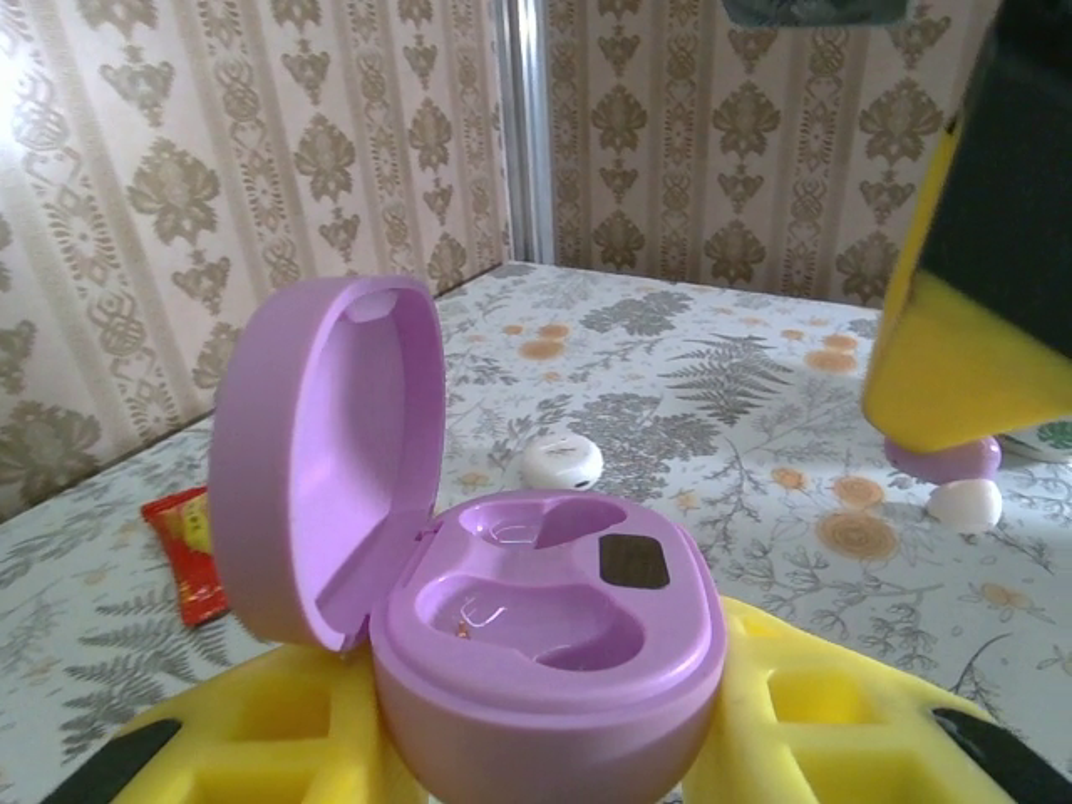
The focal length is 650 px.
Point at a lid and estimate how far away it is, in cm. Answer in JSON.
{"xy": [327, 453], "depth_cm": 8.4}
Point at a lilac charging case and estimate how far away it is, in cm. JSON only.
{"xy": [553, 645], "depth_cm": 6.9}
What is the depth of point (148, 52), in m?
0.428
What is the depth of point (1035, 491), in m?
0.368
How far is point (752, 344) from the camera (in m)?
0.562
